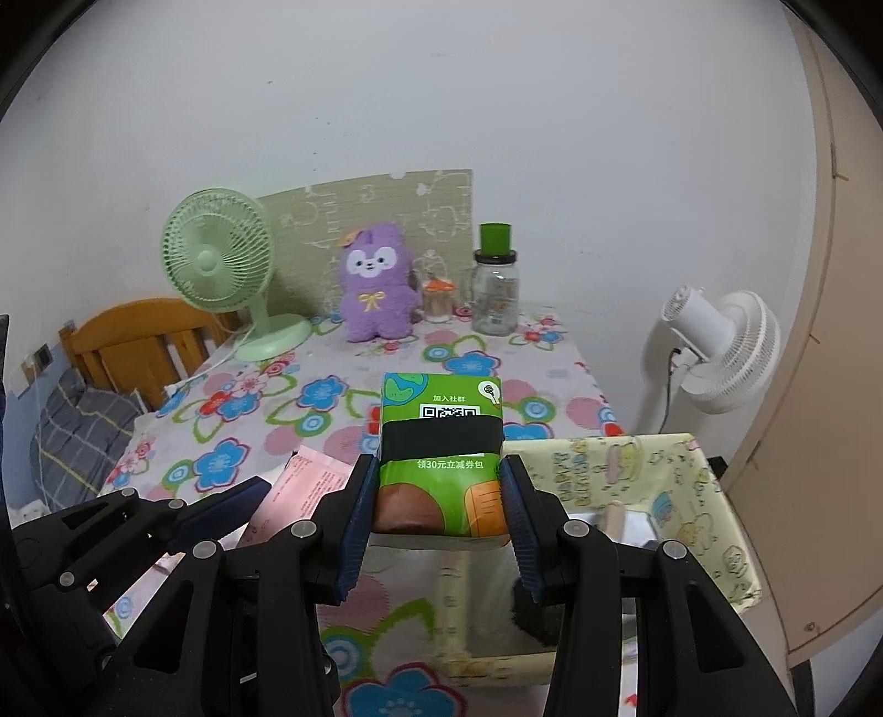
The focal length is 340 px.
Which way should the wrist camera pan, right or left, to bring the white fan to the middle of the image? Answer: right
Suppose a fan blew on the pale yellow cartoon-print basket located at <660, 476> from the side that faces the centre of the picture. Which way would it get pushed, left or right? Answer: right
Suppose you stand behind the camera facing the same way. Which shoulder, right or left, is the white fan closer to? Answer: right
Would the pale yellow cartoon-print basket located at <660, 476> sit on the right once the photo is rotated through 180 degrees? Answer: no
